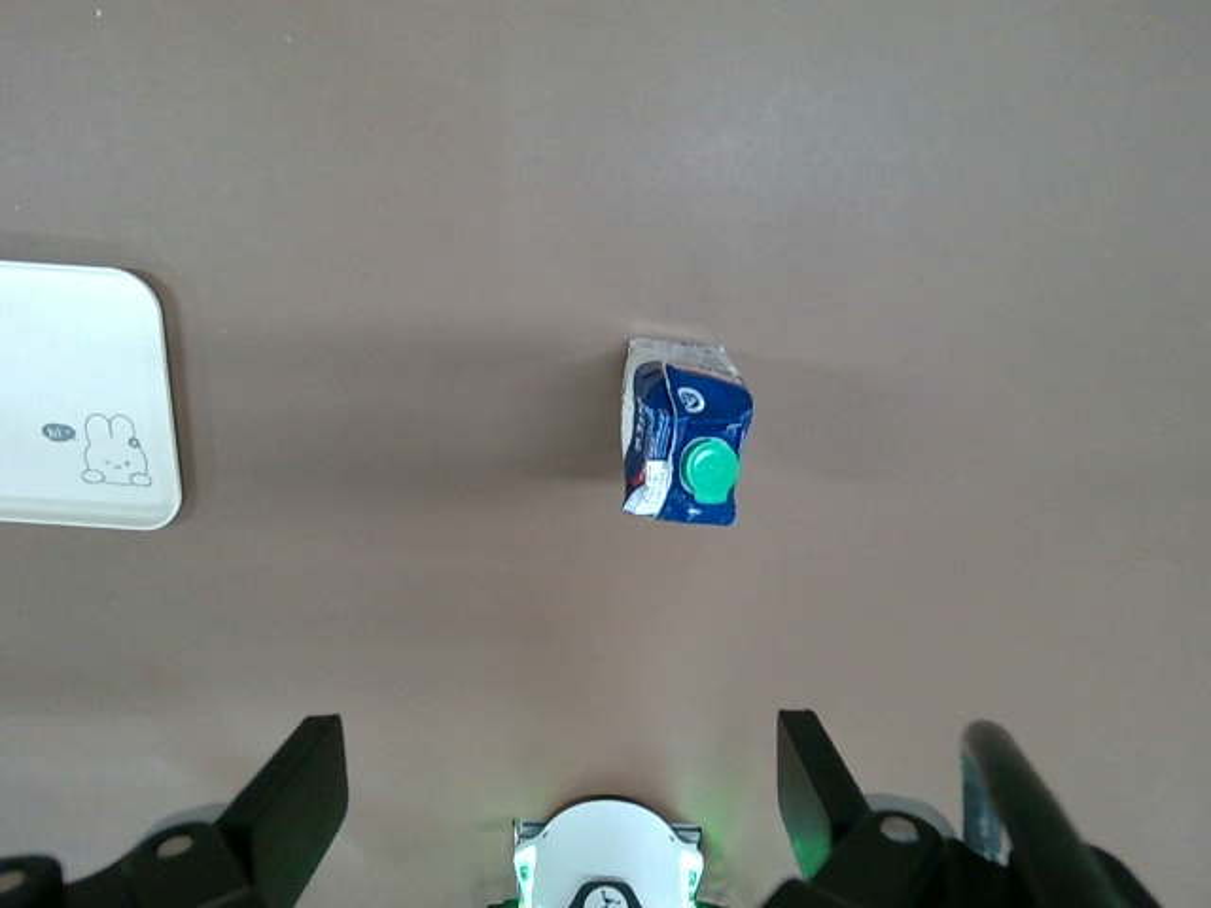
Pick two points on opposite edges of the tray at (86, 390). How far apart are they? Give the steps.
Real span ≈ 22.2 cm
Edge pixels: (91, 267), (91, 526)
Span in the image = 526 - 267 = 259 px
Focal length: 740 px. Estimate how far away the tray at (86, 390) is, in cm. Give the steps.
Distance = focal length × real span / span in the image = 740 × 22.2 / 259 = 63.4 cm
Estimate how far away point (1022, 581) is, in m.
0.636
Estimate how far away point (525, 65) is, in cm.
52.3
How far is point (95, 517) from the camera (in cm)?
62.8
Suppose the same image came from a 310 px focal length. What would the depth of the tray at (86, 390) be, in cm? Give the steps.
Distance = focal length × real span / span in the image = 310 × 22.2 / 259 = 26.6 cm
